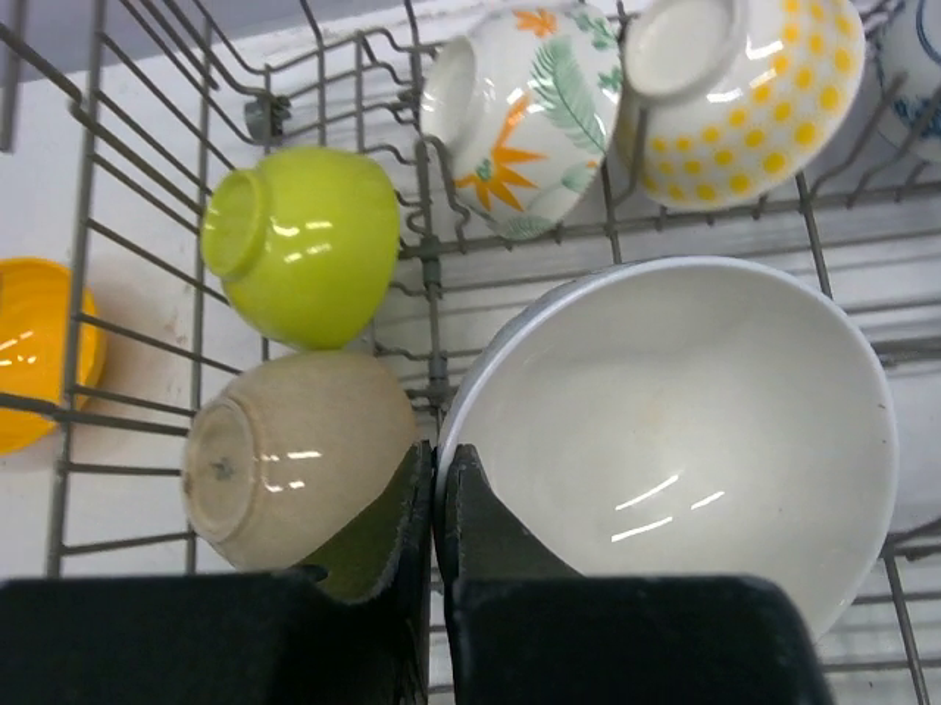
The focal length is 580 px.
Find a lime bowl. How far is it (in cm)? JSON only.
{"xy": [310, 243], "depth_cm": 25.4}
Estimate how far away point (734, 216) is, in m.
0.33
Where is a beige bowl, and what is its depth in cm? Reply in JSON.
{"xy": [287, 457], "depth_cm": 22.2}
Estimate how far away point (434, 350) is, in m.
0.33
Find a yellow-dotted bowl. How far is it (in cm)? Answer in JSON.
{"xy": [743, 75], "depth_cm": 23.2}
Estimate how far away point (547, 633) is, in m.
0.03
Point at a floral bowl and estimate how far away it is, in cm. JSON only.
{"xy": [515, 119], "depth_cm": 24.7}
